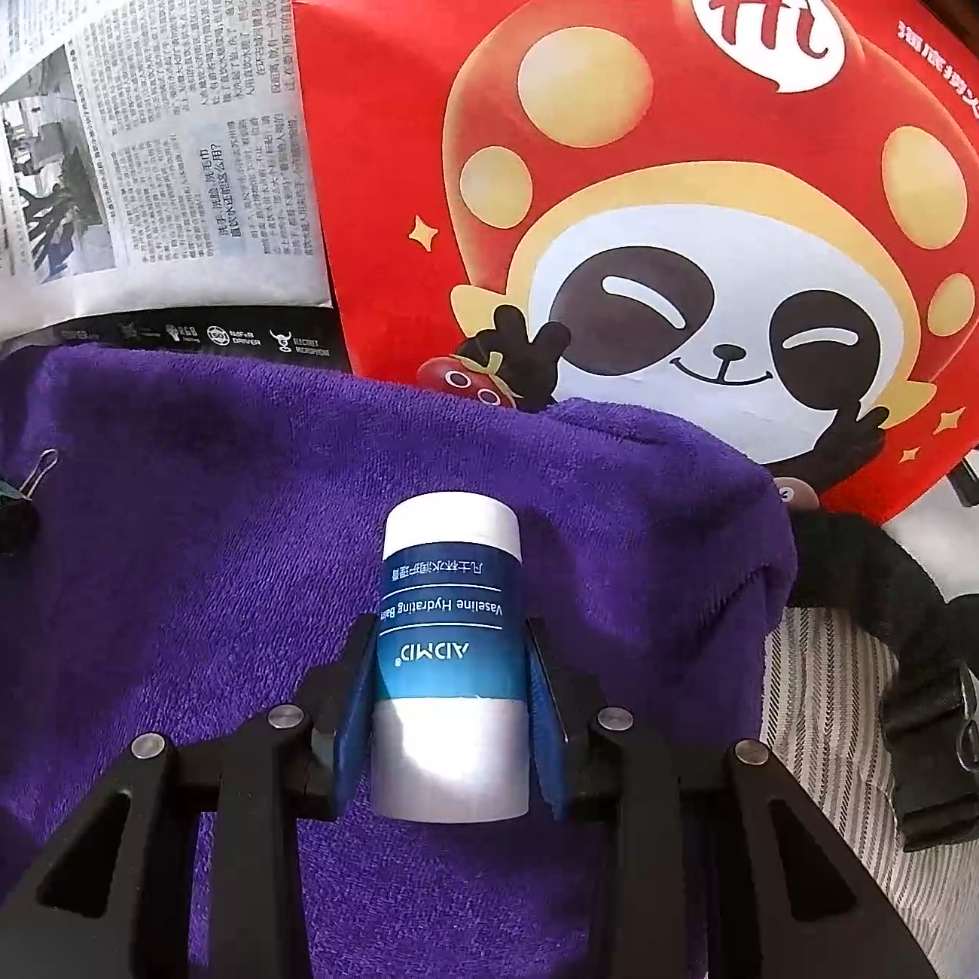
Compared with the small bottle at (451,712), is the towel at (205,556) down or up in the picture? Answer in JSON.
Answer:
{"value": "up"}
In this photo, with respect to the towel at (205,556), does the small bottle at (451,712) appear left or right? Answer in JSON.
Answer:
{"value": "right"}
To be at the small bottle at (451,712), must the towel at (205,556) go farther from the camera or closer to it? Answer in JSON.
Answer:
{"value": "closer"}
Suppose the fingers open to 1cm. Is the small bottle at (451,712) too wide to slip between them? Answer in JSON.
Answer:
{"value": true}
